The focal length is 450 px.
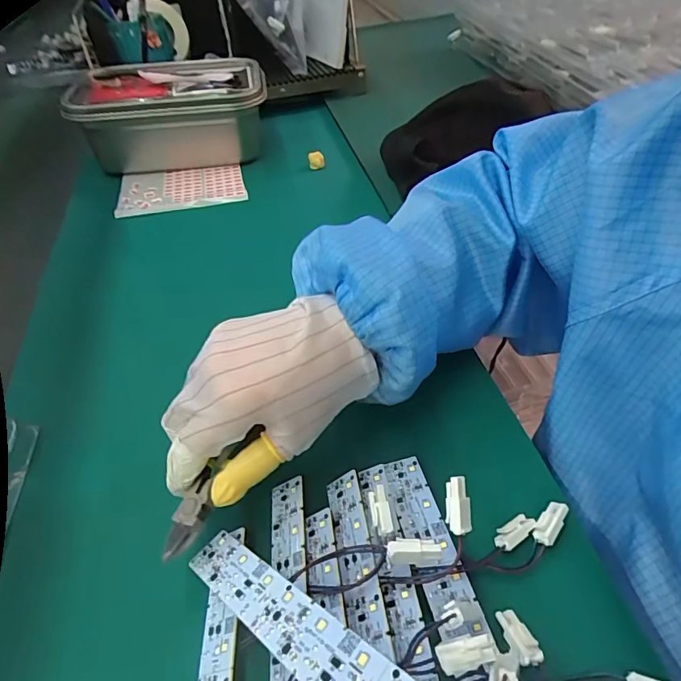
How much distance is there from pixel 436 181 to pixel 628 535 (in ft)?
0.933

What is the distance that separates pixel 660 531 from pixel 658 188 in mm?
201

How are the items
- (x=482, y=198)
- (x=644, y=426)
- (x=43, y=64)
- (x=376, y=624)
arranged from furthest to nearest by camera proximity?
(x=43, y=64), (x=482, y=198), (x=644, y=426), (x=376, y=624)

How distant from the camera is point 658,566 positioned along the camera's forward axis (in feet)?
0.888

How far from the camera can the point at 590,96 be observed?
1.857ft

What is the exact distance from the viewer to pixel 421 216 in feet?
1.039

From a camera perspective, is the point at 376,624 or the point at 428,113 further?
the point at 428,113

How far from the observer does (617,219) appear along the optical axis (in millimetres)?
236

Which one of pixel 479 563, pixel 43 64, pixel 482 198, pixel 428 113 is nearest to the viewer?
pixel 479 563

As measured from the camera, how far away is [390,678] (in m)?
0.150

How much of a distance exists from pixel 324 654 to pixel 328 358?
0.127 meters

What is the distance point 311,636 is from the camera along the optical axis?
176mm

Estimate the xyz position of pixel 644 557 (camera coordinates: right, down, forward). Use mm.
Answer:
(186, 133, 277)

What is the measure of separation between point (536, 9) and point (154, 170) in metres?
0.673

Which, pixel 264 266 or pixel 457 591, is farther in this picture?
pixel 264 266

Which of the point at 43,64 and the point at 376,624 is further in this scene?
the point at 43,64

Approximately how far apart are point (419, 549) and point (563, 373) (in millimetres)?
142

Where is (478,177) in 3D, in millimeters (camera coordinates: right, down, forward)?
(101, -119, 331)

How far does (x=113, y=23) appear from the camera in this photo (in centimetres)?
63.3

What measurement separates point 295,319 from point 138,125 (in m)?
0.425

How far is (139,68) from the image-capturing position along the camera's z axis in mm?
568

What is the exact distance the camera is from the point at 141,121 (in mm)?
525

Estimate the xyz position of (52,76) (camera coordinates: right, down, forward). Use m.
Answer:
(-0.566, -0.520, 0.888)
